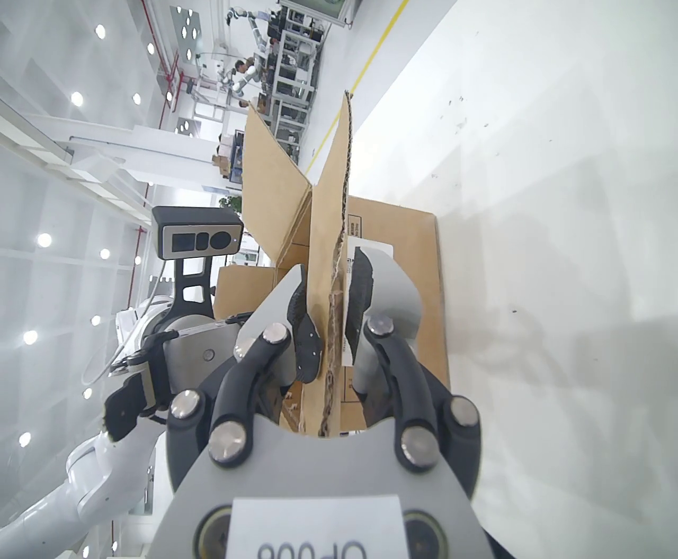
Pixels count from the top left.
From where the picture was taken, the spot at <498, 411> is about 202 mm away.
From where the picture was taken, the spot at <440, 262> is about 290 mm away.
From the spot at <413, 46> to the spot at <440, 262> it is 1961 mm.
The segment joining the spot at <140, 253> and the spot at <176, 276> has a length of 8380 mm.
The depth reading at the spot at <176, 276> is 227 mm.
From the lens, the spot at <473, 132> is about 265 mm away.
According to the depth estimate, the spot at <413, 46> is 1564 mm from the camera.
